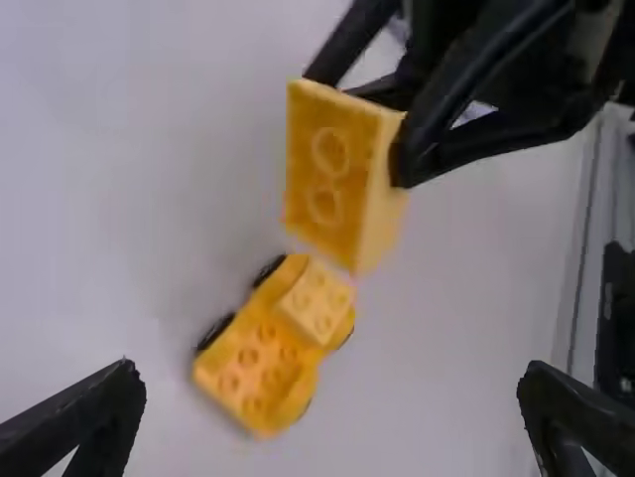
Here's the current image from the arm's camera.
Input: A caption banner slides in from one edge of the photo. From which edge, bottom or top, must it come to cover the lighter yellow block at pixel [317, 302] before the held block at pixel [331, 174]?
Output: bottom
Input: In pixel coordinates where y counts downward from the top row, which of the held block at pixel [331, 174] or the lighter yellow block at pixel [317, 302] has the larger y value?
Output: the lighter yellow block
Input: If a sonar at the camera pinged, whose echo would come back last, the held block at pixel [331, 174] or the lighter yellow block at pixel [317, 302]?
Output: the lighter yellow block
